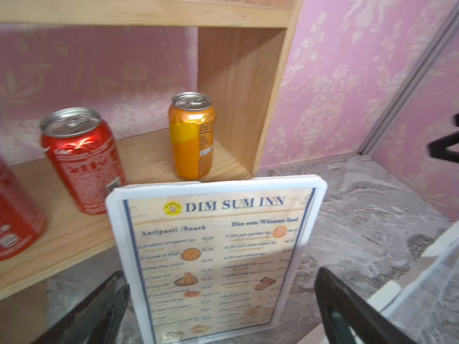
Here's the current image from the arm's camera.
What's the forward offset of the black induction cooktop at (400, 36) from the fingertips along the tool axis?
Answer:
This photo doesn't show any black induction cooktop.
What side-to-side motion aligns the claw with the orange can at (192, 134)?
Answer:
left: 3.8 centimetres
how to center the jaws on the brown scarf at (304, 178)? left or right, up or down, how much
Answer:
There isn't a brown scarf in this view.
